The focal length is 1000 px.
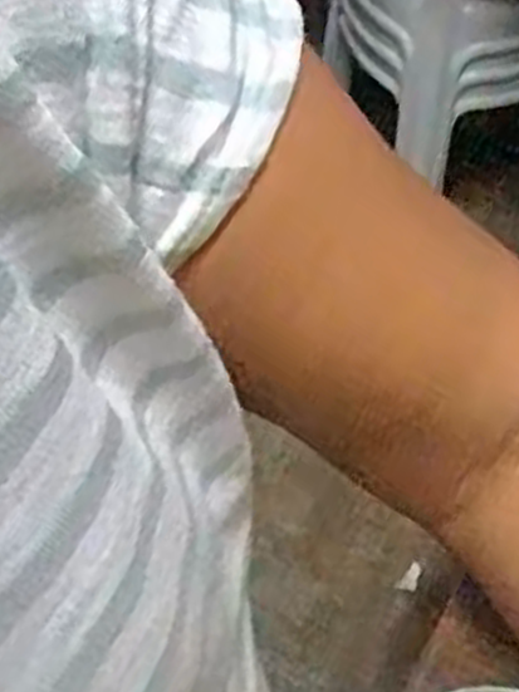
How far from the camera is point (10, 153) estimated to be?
0.165m

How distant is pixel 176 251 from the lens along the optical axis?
0.205 m

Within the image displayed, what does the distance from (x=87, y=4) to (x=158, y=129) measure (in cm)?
2.8

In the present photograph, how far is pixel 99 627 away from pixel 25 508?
0.027 metres

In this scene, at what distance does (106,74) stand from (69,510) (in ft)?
0.251

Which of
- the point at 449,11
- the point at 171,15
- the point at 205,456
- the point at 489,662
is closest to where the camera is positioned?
the point at 171,15

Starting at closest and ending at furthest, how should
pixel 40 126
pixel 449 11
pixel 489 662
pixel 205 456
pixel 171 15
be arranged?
1. pixel 40 126
2. pixel 171 15
3. pixel 205 456
4. pixel 489 662
5. pixel 449 11

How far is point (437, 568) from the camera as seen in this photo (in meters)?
1.395

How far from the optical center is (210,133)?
198 mm

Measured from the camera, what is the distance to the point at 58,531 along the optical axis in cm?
17.8

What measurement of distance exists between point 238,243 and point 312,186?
0.026 meters

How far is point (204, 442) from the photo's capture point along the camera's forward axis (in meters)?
0.236

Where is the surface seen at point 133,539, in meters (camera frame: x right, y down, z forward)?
(-0.023, 0.035, 0.189)

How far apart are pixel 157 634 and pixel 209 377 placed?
55mm

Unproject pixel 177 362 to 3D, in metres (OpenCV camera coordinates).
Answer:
(-0.017, 0.003, 0.212)

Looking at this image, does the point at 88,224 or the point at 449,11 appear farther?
the point at 449,11

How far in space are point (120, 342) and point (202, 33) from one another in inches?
2.48

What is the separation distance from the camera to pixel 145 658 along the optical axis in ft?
0.632

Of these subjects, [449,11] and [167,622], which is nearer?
[167,622]

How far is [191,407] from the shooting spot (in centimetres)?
22.4

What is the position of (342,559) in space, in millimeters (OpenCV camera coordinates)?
(113, 286, 1365)

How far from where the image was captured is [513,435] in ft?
0.919

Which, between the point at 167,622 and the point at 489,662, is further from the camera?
the point at 489,662
